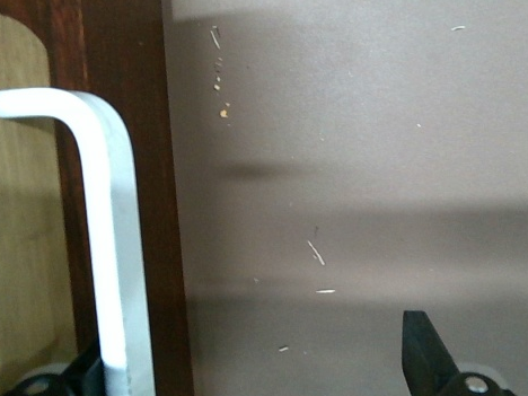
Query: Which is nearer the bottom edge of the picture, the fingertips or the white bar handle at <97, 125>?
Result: the fingertips
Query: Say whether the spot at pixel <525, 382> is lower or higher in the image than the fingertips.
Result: lower
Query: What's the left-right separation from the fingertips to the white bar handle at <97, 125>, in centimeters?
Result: left by 4.2
